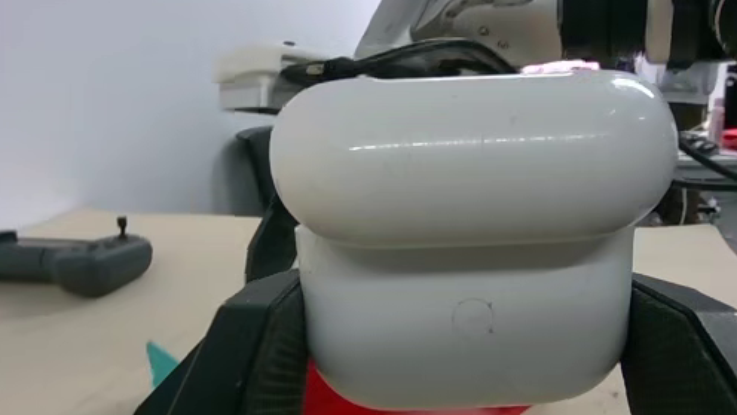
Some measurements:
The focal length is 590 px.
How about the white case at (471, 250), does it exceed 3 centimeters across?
yep
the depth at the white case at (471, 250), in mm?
It's roughly 83 millimeters from the lens.
